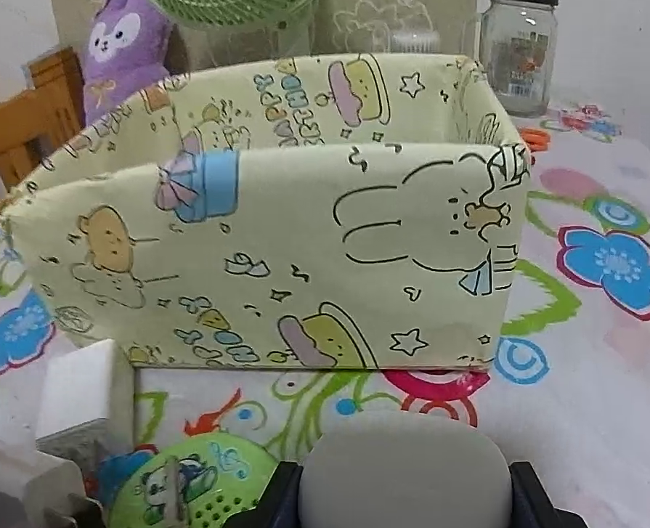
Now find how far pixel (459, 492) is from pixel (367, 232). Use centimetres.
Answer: 7.6 cm.
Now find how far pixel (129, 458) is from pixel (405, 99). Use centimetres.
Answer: 23.0 cm.
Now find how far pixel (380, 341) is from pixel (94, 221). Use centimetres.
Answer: 11.1 cm.
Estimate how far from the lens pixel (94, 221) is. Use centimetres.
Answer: 13.8 cm.
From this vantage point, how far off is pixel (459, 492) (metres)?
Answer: 0.091 m.
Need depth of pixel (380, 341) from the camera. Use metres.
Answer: 0.160 m.
